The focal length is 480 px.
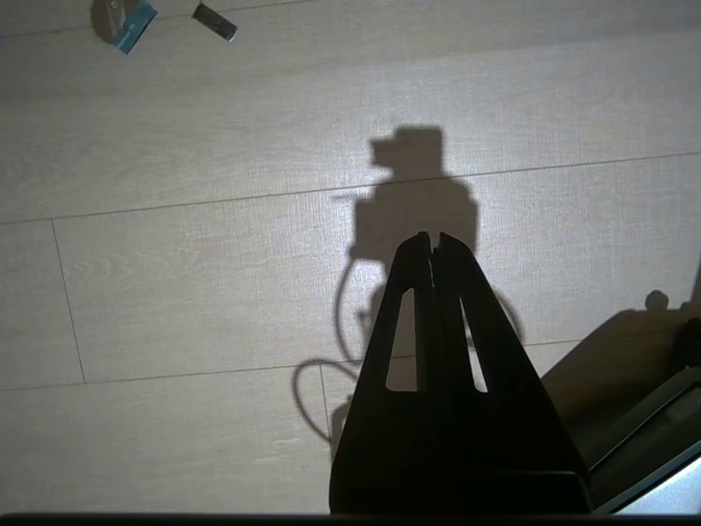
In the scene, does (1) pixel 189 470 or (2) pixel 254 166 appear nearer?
(2) pixel 254 166

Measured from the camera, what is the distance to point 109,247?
0.564 m

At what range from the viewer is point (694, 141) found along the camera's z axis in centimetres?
47.8

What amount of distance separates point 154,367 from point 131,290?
96mm

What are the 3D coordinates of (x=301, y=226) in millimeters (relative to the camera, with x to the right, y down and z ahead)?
(-53, -41, 537)

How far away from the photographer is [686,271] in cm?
49.7

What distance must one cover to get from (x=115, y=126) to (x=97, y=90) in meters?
0.040

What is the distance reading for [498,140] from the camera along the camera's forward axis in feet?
1.644

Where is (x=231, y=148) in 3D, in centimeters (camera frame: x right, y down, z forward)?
(-12.8, -12.4, 53.2)

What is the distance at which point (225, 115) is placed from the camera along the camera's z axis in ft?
1.732

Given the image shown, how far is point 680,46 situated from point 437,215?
30.7 cm

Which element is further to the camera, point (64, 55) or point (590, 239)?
point (64, 55)

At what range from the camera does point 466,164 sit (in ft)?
1.668

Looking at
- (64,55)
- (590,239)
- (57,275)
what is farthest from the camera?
(57,275)

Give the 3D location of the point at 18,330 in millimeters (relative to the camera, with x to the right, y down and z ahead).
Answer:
(-393, 81, 595)

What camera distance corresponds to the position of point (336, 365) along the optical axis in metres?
0.555

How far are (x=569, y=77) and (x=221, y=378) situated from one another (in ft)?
1.688

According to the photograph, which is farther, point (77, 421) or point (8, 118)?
point (77, 421)

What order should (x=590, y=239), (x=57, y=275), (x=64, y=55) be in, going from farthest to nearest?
(x=57, y=275) > (x=64, y=55) > (x=590, y=239)

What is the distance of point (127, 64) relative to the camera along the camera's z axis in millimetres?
531

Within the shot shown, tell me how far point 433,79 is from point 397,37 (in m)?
0.057

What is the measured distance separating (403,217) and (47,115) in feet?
1.336

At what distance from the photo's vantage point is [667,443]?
305 millimetres
